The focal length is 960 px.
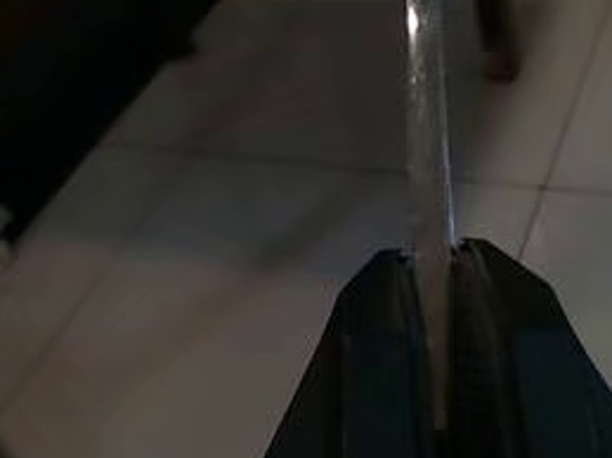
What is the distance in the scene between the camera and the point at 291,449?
7.9 centimetres

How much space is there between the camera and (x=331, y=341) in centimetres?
8.8

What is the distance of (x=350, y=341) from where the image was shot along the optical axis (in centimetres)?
8.5

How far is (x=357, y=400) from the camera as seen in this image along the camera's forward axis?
3.05 inches
